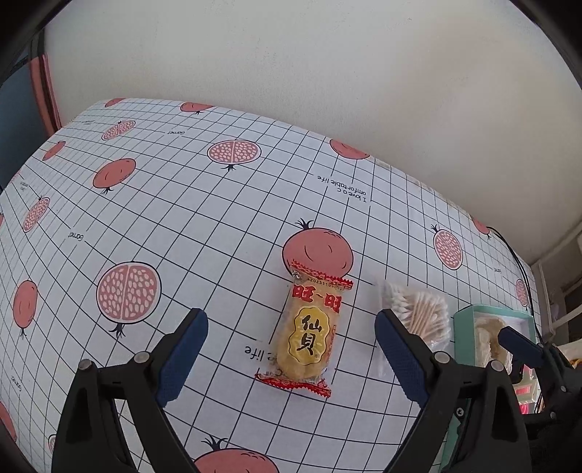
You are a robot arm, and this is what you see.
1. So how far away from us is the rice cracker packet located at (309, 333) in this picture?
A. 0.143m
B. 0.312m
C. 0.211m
A
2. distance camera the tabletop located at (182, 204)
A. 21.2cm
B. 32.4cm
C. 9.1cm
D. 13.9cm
A
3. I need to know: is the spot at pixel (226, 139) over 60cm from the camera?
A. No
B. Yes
A
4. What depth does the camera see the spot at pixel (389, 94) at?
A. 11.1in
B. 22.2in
A
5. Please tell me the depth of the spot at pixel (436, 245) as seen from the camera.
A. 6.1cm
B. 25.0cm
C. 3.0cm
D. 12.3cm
B
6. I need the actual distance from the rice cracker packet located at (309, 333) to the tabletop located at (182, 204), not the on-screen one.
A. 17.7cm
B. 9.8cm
A
